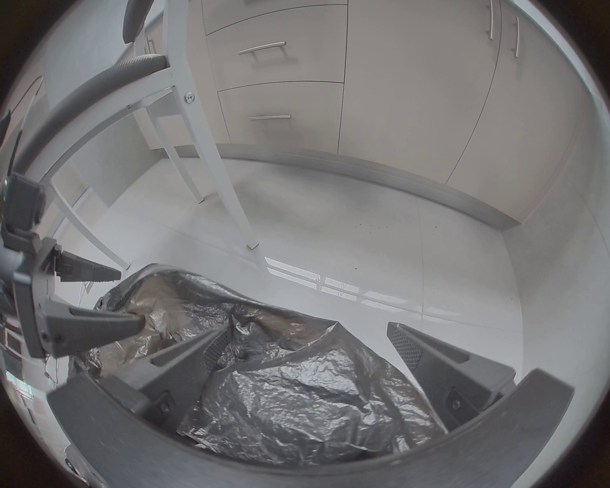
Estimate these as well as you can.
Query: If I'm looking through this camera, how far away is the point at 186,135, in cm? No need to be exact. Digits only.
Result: 61
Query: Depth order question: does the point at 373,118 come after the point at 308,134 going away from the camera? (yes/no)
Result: no
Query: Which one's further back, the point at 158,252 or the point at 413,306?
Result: point at 158,252
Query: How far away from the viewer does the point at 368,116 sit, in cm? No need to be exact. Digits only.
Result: 37
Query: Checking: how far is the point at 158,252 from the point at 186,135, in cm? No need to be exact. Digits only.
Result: 61
